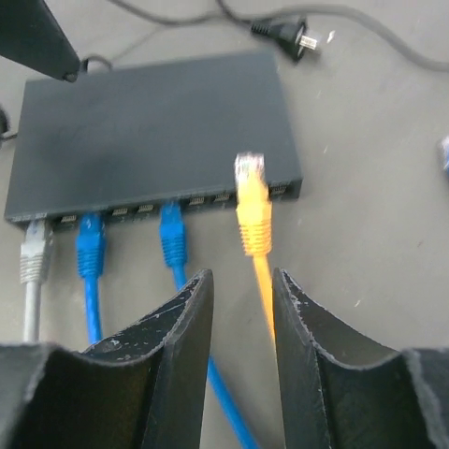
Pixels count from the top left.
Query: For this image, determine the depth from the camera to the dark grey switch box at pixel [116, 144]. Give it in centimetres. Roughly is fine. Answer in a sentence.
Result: Measured from the camera, the dark grey switch box at pixel [116, 144] is 21 centimetres away.
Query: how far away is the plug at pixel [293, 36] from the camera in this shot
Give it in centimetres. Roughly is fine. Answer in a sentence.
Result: The camera sees the plug at pixel [293, 36] at a depth of 24 centimetres.
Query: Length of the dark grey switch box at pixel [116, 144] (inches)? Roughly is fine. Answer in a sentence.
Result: The actual length of the dark grey switch box at pixel [116, 144] is close to 6 inches.
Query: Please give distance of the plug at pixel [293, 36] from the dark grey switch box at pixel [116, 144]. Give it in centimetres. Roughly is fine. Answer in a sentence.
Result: The estimated distance from the dark grey switch box at pixel [116, 144] to the plug at pixel [293, 36] is 14 centimetres.
